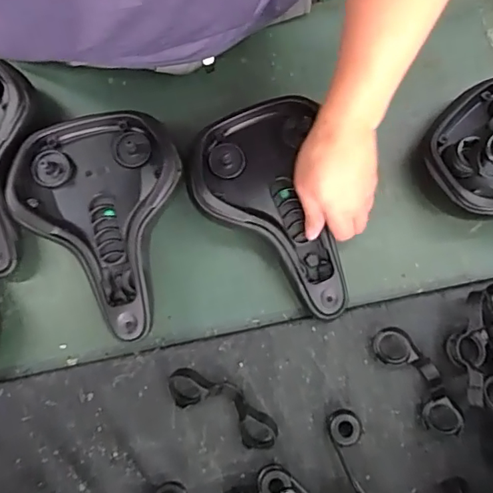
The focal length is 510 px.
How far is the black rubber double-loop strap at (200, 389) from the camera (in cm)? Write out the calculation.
Endpoints: (170, 374), (276, 437)
Actual size ~ 12.9 cm
Apparent size = sqrt((276 - 170)**2 + (437 - 374)**2) = 123 px
Distance from the camera = focal length * actual size / apparent size = 510 * 12.9 / 123 = 53.5 cm
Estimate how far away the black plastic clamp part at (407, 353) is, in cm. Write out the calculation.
Endpoints: (382, 329), (457, 434)
Actual size ~ 14.0 cm
Apparent size = sqrt((457 - 382)**2 + (434 - 329)**2) = 129 px
Distance from the camera = focal length * actual size / apparent size = 510 * 14.0 / 129 = 55.3 cm
